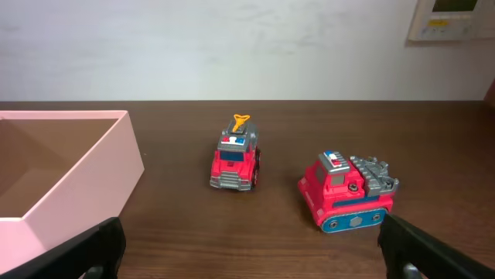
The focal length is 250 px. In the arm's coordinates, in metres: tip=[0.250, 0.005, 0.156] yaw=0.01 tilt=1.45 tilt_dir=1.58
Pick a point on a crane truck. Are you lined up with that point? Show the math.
Crane truck: at (236, 162)
Where the gripper would land, going straight down: below the picture
Offset right in the picture ≈ -0.015 m
Offset up in the picture ≈ 0.204 m
Picture right, in the arm's axes = (cos(yaw), sin(yaw)) = (cos(0.01), sin(0.01)) = (1.000, 0.010)
Picture up, in the arm's axes = (-sin(yaw), cos(yaw)) = (-0.010, 1.000)
Move = offset right × picture right + offset up × picture up = -0.015 × (1.000, 0.010) + 0.204 × (-0.010, 1.000) = (-0.017, 0.204) m
Goal = tip + move = (0.250, 0.005) + (-0.017, 0.204) = (0.233, 0.209) m
Distance to move = √((-0.017)² + 0.204²) = 0.205 m
Lined up (within 0.02 m)? 0.205 ≥ 0.02, so no
